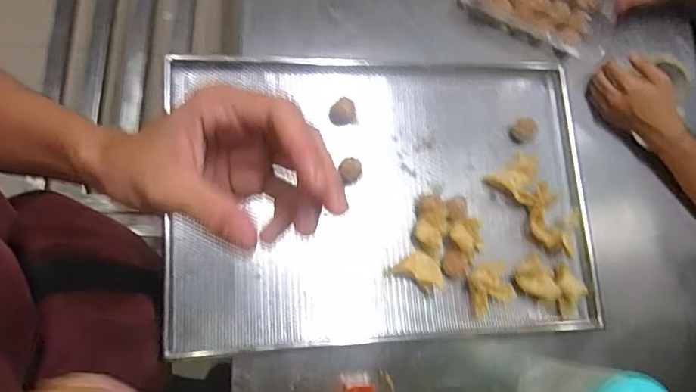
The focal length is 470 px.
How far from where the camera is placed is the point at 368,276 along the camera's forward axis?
68.7cm

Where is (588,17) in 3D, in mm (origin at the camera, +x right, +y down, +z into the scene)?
(382, -284, 743)

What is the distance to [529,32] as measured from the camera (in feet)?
2.508

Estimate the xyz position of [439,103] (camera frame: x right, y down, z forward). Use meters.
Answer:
(0.145, -0.147, 0.739)

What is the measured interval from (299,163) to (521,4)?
2.214 feet

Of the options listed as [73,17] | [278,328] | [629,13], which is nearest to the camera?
[278,328]

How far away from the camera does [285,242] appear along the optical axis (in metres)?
0.691

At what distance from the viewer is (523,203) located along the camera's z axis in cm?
71.6

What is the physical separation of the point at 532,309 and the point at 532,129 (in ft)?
0.913

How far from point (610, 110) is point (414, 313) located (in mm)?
485

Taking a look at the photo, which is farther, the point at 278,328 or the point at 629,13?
the point at 629,13

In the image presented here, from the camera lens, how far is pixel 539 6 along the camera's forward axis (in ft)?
2.460

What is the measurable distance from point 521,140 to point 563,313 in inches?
10.59

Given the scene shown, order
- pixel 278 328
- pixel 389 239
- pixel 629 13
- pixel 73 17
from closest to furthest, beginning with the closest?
1. pixel 278 328
2. pixel 389 239
3. pixel 629 13
4. pixel 73 17

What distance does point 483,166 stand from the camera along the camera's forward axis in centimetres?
72.3

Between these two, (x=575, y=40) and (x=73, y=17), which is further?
(x=73, y=17)

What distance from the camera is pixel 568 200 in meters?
0.721

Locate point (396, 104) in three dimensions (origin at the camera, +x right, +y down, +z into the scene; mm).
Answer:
(75, -141, 719)

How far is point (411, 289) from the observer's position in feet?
2.249

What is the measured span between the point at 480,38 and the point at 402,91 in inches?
6.81

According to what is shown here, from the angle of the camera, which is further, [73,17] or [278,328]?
[73,17]

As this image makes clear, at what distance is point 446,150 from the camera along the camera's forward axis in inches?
28.65

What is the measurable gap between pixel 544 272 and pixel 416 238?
19.3cm
